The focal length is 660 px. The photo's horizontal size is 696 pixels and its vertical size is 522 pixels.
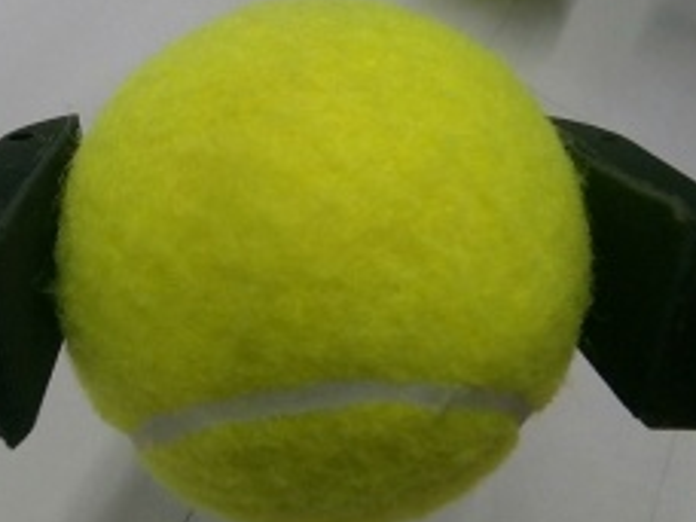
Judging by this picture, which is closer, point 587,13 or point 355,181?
point 355,181

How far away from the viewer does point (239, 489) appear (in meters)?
0.06

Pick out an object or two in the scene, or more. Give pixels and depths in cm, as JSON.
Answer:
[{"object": "tennis ball", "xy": [319, 264], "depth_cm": 5.2}]

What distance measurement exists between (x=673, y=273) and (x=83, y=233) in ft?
0.21

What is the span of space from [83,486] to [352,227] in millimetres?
114

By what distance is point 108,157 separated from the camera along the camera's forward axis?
0.196 feet

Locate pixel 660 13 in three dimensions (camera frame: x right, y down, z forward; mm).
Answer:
(118, -95, 264)

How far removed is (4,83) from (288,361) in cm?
16.3

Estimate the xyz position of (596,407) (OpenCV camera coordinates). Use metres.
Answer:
(0.062, 0.037, 0.179)

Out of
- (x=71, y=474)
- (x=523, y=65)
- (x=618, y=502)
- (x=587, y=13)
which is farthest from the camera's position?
(x=587, y=13)

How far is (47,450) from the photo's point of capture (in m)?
0.14

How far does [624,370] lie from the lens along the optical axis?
0.09m

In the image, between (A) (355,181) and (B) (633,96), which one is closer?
(A) (355,181)

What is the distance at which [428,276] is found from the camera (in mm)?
54

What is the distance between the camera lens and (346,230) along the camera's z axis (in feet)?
0.17

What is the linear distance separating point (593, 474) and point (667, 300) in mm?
103

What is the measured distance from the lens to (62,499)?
13.5cm

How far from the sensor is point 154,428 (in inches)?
2.39
